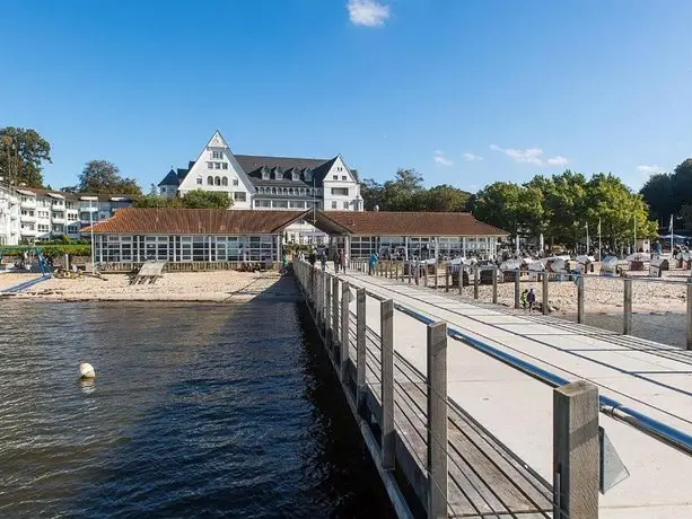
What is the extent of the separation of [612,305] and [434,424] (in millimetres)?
19633

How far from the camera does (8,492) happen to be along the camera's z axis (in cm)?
720

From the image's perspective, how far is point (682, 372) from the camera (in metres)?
6.89

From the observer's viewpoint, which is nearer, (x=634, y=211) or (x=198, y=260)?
(x=198, y=260)

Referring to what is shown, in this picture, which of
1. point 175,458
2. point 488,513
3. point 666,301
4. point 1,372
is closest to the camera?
point 488,513

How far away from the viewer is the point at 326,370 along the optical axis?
1404 centimetres

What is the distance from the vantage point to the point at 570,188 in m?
65.9

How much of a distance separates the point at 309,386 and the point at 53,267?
45.6 m

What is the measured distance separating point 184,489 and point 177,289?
31.8 m

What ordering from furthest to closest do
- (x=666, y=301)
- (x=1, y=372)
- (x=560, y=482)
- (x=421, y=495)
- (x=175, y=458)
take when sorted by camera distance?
(x=666, y=301)
(x=1, y=372)
(x=175, y=458)
(x=421, y=495)
(x=560, y=482)

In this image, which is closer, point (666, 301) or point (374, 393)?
point (374, 393)

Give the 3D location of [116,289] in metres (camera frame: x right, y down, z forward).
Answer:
(-14.38, 1.88, 38.24)

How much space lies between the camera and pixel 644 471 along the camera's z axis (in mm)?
4060

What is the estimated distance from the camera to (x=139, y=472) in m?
7.82

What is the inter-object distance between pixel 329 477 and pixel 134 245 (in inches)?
1719

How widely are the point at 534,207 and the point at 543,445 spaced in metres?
63.6

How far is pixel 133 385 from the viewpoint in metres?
12.6

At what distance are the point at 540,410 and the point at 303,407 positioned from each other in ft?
20.1

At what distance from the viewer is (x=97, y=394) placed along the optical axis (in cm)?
1180

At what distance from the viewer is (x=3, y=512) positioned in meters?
6.68

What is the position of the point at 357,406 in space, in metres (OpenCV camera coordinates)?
(0.14, 1.78, 7.42)

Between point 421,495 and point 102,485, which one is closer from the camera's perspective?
point 421,495

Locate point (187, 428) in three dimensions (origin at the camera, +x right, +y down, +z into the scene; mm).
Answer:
(-2500, 2669, 9658)
